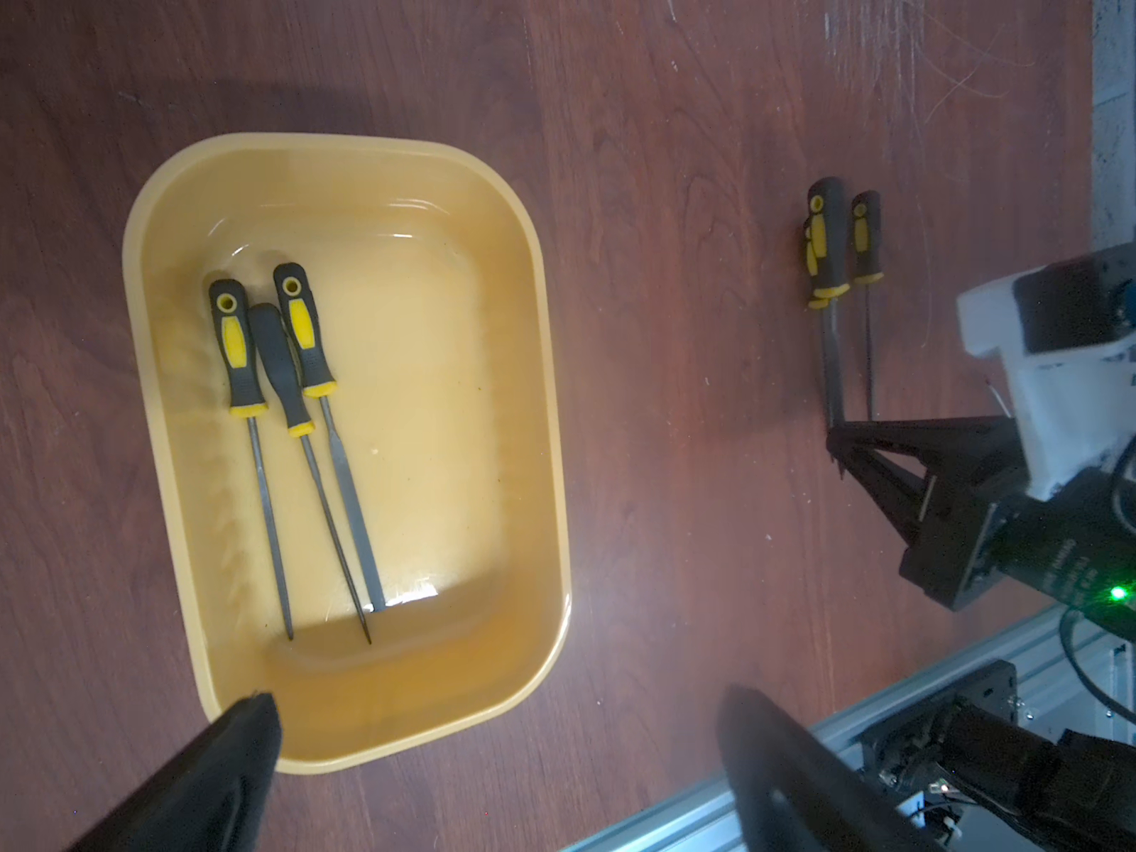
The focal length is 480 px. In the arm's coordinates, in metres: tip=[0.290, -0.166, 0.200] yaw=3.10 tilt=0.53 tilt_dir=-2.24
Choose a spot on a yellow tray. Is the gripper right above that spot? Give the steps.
Yellow tray: at (402, 223)
Where the gripper would land: (396, 514)
Gap right in the image: about 0.004 m
Gap up in the image: about 0.151 m
Image right, in the arm's axes = (cos(yaw), sin(yaw)) = (cos(3.10), sin(3.10)) = (-0.999, 0.042)
Image up, in the arm's axes = (-sin(yaw), cos(yaw)) = (-0.042, -0.999)
Move = gap right * image right + gap up * image up = 0.004 * (-0.999, 0.042) + 0.151 * (-0.042, -0.999) = (-0.010, -0.151) m
Goal = tip + move = (0.290, -0.166) + (-0.010, -0.151) = (0.280, -0.317) m
Distance to move = sqrt((-0.010)^2 + (-0.151)^2) = 0.151 m
Lined up (within 0.02 m)? 0.151 >= 0.02, so no
